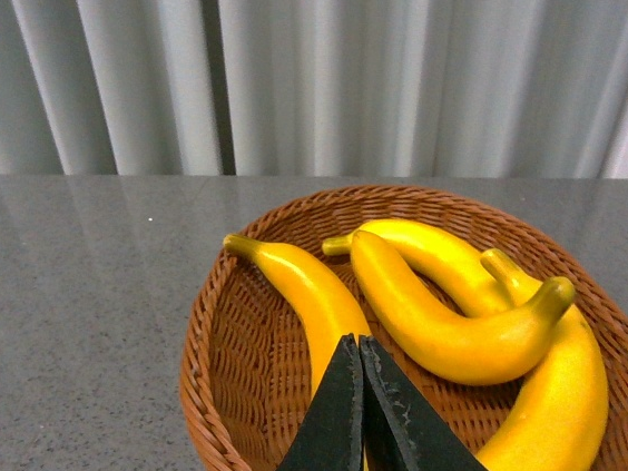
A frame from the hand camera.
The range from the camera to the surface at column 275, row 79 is 58.8 cm.
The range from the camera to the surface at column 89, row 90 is 59.4 cm.
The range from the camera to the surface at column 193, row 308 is 27.4 cm.
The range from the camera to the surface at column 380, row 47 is 56.8 cm.
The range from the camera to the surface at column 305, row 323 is 29.6 cm.
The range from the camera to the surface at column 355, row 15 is 54.2 cm.
